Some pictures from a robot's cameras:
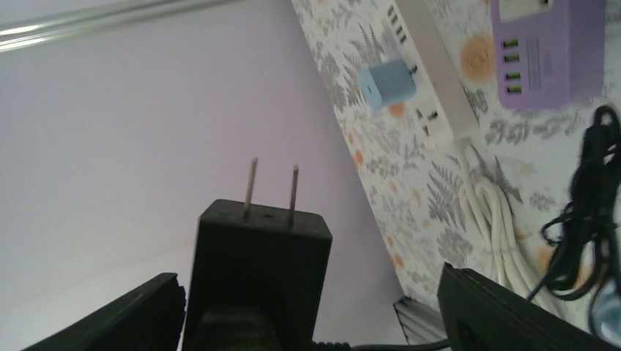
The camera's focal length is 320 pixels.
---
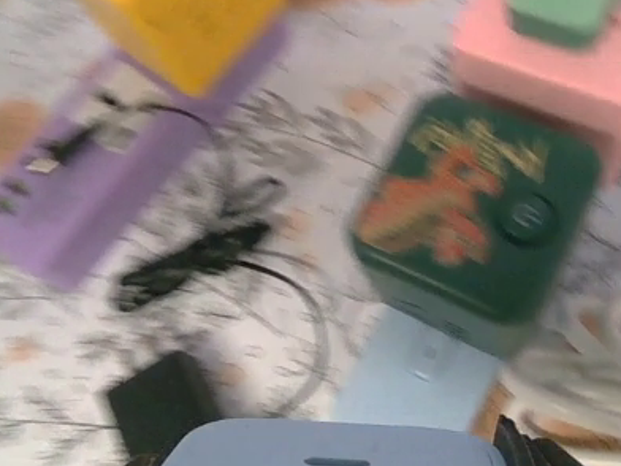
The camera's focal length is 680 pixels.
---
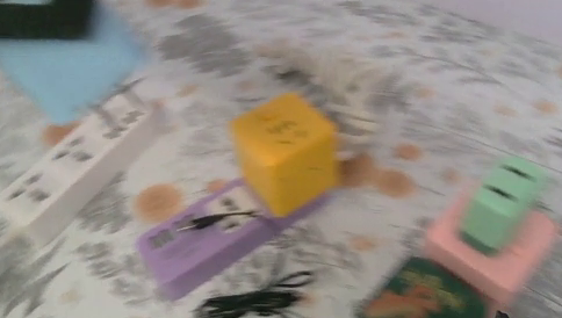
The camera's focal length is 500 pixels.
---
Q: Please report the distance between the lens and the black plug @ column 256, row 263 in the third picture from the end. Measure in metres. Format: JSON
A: {"result_m": 0.083}
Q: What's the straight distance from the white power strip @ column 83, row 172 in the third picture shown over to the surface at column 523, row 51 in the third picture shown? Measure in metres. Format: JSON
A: {"result_m": 0.457}
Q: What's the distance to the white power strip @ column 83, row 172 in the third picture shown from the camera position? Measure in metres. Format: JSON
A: {"result_m": 0.425}
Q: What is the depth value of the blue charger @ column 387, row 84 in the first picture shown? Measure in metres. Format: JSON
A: {"result_m": 0.309}
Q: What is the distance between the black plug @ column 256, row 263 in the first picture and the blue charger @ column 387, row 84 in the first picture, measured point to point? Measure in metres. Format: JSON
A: {"result_m": 0.269}
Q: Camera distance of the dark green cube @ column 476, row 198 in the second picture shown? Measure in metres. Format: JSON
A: {"result_m": 0.182}
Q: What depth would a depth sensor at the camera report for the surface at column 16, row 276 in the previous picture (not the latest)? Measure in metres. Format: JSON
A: {"result_m": 0.313}
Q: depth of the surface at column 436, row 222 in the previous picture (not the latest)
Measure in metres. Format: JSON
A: {"result_m": 0.183}
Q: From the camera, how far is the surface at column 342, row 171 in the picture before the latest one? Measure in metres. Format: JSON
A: {"result_m": 0.291}
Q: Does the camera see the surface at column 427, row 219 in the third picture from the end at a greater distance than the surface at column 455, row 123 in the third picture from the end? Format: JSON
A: {"result": true}
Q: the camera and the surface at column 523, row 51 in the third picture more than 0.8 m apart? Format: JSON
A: {"result": false}
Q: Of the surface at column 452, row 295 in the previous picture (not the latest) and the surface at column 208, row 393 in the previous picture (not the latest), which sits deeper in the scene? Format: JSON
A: {"result": "surface at column 208, row 393 in the previous picture (not the latest)"}
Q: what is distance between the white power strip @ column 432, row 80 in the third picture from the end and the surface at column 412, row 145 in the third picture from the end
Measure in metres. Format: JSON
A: {"result_m": 0.127}
